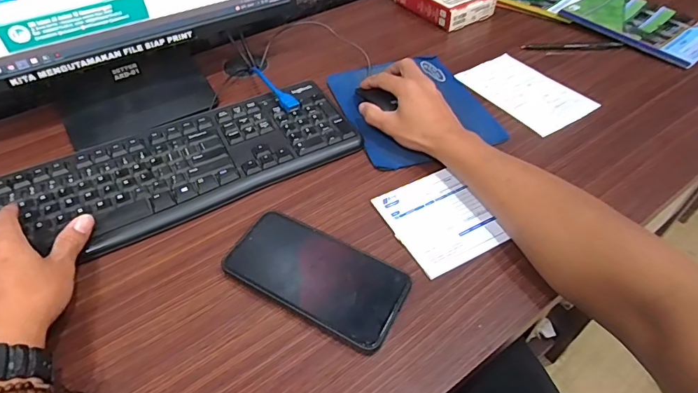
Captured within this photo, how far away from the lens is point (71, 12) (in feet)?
1.528

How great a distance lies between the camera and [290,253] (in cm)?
40.2

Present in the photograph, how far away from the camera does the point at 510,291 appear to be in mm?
390

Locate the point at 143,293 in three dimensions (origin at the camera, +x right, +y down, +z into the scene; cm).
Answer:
(-18.9, 8.9, 38.9)

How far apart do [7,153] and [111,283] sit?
11.18 inches

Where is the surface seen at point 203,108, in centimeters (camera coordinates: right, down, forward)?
(-19.6, -11.9, 56.2)

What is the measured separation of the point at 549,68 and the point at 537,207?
0.389 metres

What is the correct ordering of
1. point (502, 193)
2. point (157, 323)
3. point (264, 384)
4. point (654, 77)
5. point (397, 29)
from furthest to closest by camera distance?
point (397, 29), point (654, 77), point (502, 193), point (157, 323), point (264, 384)

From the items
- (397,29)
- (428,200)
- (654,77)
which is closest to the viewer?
(428,200)

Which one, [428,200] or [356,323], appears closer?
[356,323]

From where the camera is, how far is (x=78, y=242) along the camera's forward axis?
1.276 feet

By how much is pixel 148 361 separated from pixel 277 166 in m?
0.226

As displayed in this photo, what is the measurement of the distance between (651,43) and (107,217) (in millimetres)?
801

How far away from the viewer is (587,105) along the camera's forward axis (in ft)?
1.845

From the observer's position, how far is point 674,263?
1.042ft

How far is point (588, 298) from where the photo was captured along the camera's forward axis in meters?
0.354

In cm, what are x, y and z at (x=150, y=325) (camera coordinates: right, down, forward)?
(-17.2, 11.1, 36.7)

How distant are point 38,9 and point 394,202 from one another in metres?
0.442

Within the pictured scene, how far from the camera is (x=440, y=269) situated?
0.401 metres

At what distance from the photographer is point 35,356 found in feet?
0.975

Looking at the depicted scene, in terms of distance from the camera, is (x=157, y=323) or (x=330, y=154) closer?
(x=157, y=323)

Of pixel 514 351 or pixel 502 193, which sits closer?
pixel 502 193

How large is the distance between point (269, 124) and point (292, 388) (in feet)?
1.003
